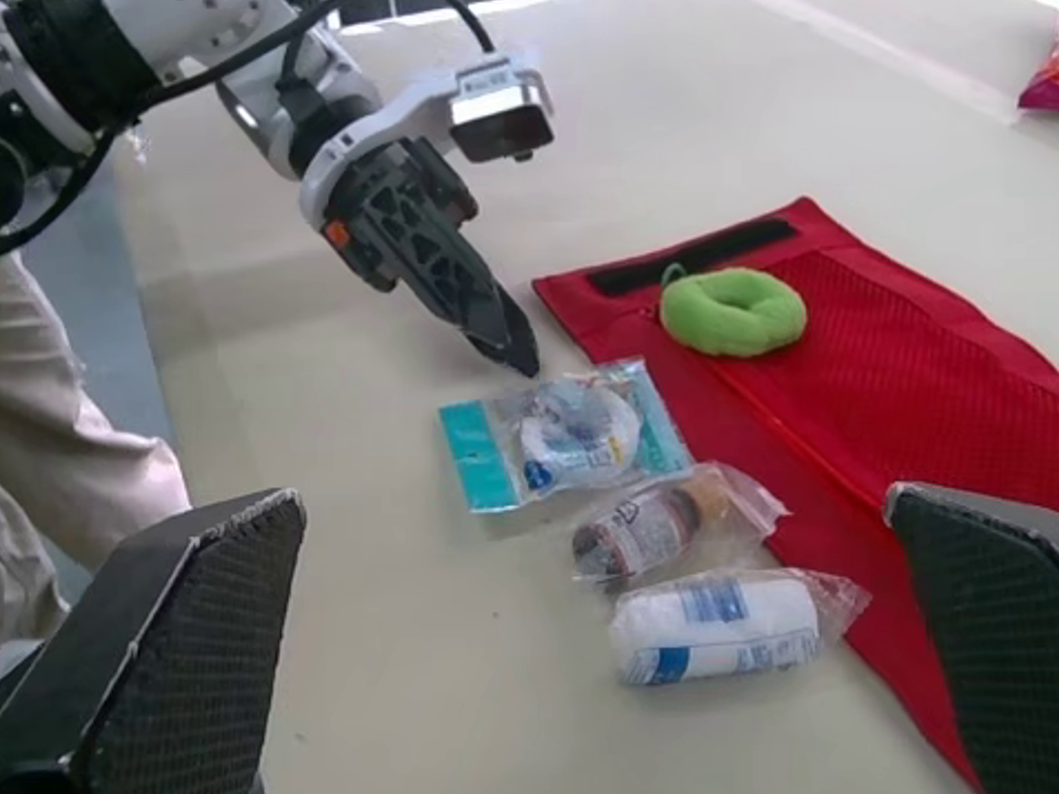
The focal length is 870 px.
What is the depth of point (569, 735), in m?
0.28
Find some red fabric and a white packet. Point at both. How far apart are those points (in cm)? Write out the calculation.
Red fabric: at (900, 387), depth ~ 37.5 cm
White packet: at (713, 624), depth ~ 28.2 cm
Gap across the image ~ 13.5 cm
Depth gap = 37.5 - 28.2 = 9.3 cm
Total distance = sqrt(gap across the image**2 + depth gap**2) = sqrt(13.5**2 + 9.3**2) = 16.4 cm
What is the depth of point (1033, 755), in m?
0.07
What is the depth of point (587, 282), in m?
0.46
